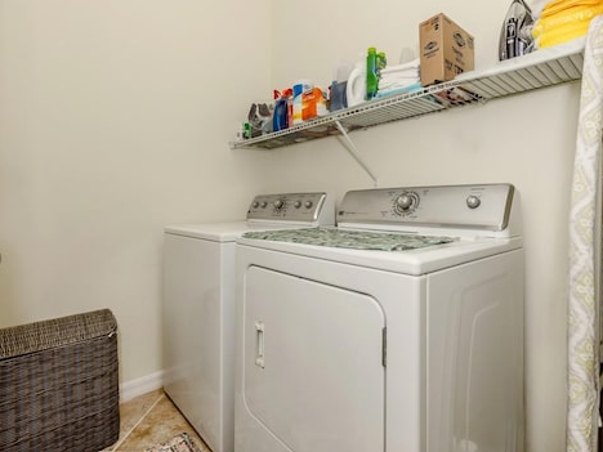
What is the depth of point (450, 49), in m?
1.204
